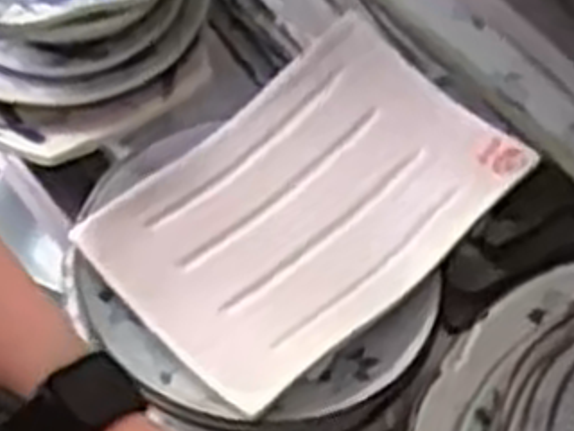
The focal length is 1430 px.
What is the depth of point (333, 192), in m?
0.76
